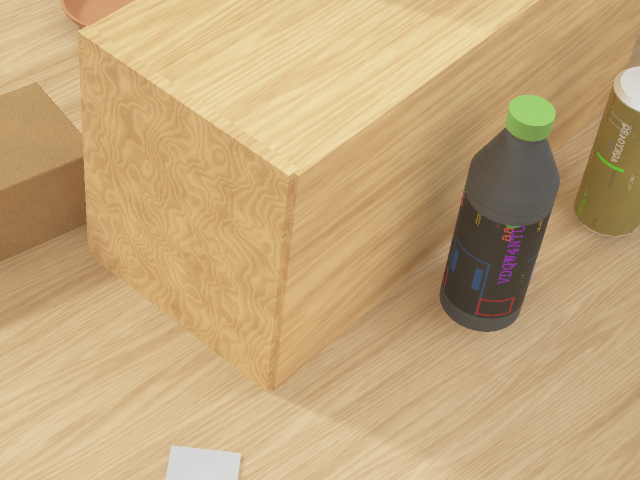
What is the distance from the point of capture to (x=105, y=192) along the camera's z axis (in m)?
0.93

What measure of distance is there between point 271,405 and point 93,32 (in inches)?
10.78

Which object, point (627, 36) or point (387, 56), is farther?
point (627, 36)

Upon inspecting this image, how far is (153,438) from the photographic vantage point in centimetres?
88.8

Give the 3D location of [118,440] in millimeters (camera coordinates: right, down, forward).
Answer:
(-132, 131, 884)

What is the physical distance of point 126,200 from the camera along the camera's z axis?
913 mm

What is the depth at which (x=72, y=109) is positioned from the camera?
3.598 ft

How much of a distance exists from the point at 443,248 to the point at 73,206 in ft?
0.91

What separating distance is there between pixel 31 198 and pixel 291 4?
0.23m

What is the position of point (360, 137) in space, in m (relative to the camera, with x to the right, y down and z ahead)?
(0.024, -0.061, 0.810)

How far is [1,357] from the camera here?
921 millimetres

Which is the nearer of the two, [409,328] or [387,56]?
[387,56]

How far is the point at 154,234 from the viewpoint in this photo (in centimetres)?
91.2

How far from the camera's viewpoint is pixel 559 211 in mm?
1068

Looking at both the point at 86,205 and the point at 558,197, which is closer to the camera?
the point at 86,205

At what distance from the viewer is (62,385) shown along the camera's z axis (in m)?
0.91

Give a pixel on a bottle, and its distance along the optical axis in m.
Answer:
(502, 220), 0.893 m

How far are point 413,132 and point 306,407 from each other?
20.1 centimetres
